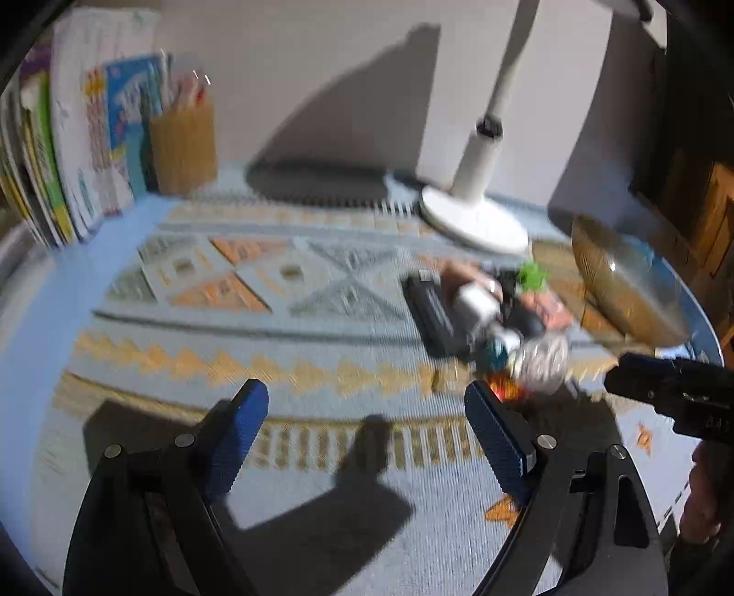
Q1. Which is at less depth: the patterned mat at <229, 321> or the point at <500, 433>?
A1. the point at <500, 433>

Q2. Which is at less depth: the point at <411, 202> or the point at <219, 217>?
A2. the point at <219, 217>

Q3. Which is at less depth: the point at <458, 502> or the point at <136, 215>?
A3. the point at <458, 502>

Q4. Which is at less depth: the point at <511, 283> or the point at <366, 502>?
A4. the point at <366, 502>

